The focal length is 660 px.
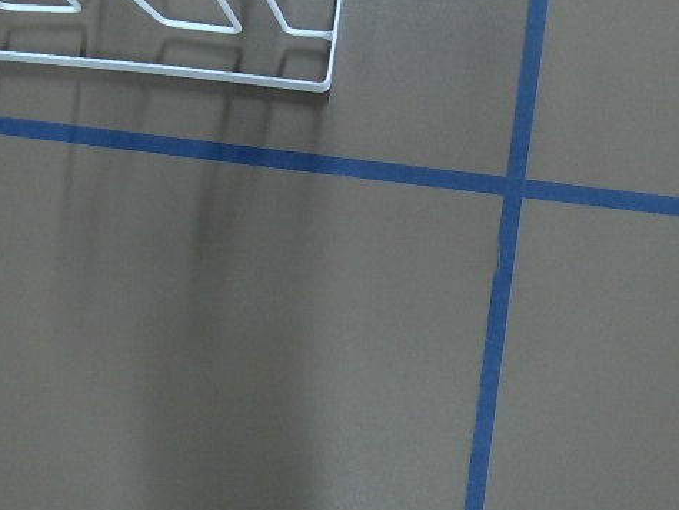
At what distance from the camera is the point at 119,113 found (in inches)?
13.92

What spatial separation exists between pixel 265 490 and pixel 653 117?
28.3cm

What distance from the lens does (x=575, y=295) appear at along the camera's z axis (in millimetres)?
350

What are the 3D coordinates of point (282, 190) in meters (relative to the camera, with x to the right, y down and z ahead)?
(-0.031, -0.035, 0.352)

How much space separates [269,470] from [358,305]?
10.0 cm

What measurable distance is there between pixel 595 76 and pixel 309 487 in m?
0.26

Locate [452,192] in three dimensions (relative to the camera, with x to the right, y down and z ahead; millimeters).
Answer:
(60, -33, 351)

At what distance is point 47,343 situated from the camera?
1.167ft

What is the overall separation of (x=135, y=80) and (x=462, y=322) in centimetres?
21.9

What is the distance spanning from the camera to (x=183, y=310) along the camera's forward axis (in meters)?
0.35

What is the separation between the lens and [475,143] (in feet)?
1.15

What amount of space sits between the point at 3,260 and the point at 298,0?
0.21 m

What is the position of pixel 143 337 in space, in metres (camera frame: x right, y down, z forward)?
(-0.106, 0.045, 0.355)

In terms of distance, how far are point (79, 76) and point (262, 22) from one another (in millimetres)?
104

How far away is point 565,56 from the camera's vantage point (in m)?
0.35

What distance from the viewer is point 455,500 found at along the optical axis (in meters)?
0.35

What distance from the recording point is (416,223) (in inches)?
13.83

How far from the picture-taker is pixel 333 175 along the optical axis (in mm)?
352
